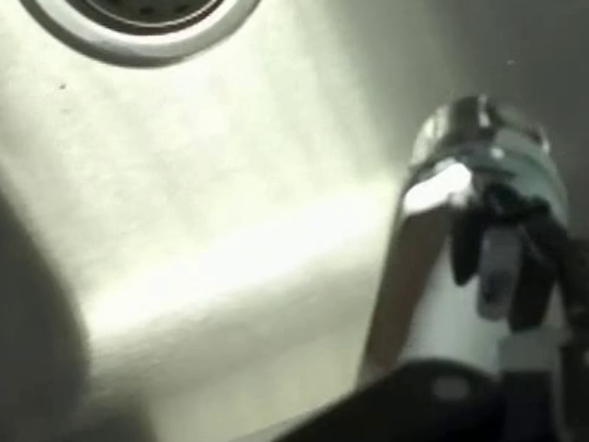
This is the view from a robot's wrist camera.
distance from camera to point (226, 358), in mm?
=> 487
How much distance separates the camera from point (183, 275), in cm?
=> 49.7
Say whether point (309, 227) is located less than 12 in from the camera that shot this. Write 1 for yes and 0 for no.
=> 0
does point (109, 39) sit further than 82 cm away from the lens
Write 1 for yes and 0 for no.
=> 0
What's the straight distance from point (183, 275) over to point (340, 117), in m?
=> 0.102
